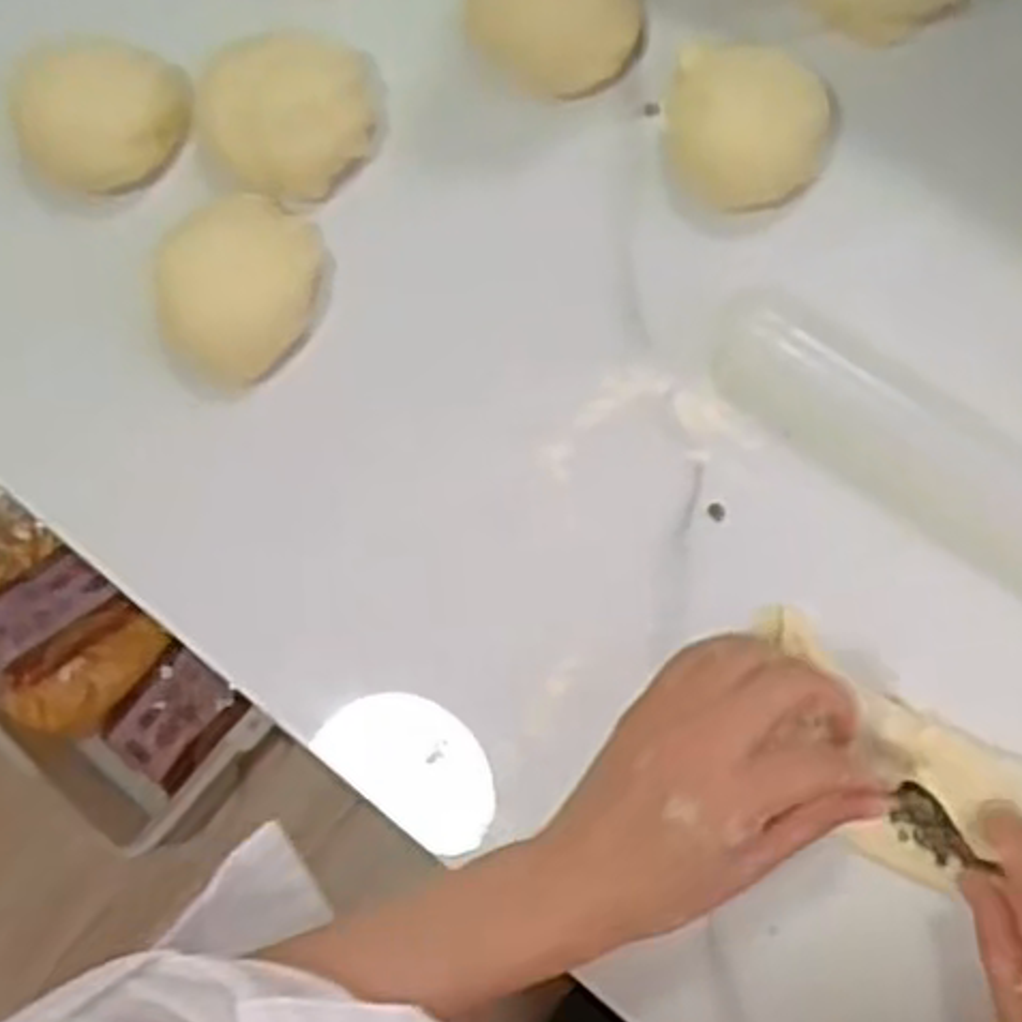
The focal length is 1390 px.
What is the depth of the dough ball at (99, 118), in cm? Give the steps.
Edges: (8, 115), (191, 115)
Actual size ≈ 7.7 cm
Apparent size = 191 - 8 = 183 px
Distance from the camera = focal length · actual size / apparent size = 1390 · 7.7 / 183 = 58.5 cm
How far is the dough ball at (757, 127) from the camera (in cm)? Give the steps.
Edges: (662, 125), (833, 125)
Actual size ≈ 6.8 cm
Apparent size = 833 - 662 = 171 px
Distance from the camera = focal length · actual size / apparent size = 1390 · 6.8 / 171 = 55.3 cm
